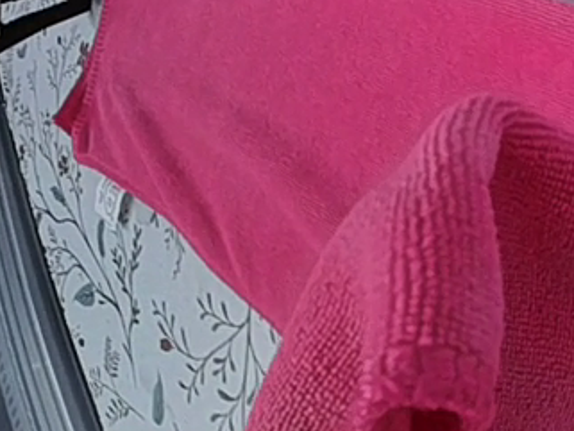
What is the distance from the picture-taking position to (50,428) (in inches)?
16.67

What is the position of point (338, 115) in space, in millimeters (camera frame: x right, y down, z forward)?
(19, -36, 216)

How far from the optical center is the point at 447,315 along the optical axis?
7.6 cm

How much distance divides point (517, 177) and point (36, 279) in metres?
0.43

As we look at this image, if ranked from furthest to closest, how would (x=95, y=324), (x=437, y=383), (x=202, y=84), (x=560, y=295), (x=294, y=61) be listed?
(x=95, y=324), (x=202, y=84), (x=294, y=61), (x=560, y=295), (x=437, y=383)

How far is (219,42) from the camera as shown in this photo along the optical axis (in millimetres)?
266

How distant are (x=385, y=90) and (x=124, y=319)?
21.0 cm

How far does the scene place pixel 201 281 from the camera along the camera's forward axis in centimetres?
28.2

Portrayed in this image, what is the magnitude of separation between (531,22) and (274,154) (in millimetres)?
112

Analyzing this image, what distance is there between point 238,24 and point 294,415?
20.5 centimetres

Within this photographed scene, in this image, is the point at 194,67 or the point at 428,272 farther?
the point at 194,67

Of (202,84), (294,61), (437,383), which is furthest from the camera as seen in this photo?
(202,84)

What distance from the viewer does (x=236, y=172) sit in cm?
25.4

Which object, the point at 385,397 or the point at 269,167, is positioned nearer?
the point at 385,397

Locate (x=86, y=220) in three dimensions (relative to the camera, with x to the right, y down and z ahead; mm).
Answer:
(-127, 4, 373)

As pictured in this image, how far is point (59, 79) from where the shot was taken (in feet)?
1.35

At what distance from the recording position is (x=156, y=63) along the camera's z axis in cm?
30.3

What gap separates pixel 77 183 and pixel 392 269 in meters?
0.34

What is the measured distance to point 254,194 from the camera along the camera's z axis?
0.25 meters

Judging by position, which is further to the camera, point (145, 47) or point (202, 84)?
point (145, 47)

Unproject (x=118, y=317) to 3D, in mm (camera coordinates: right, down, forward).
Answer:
(-97, 59, 340)

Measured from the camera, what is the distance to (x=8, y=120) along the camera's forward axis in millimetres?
505
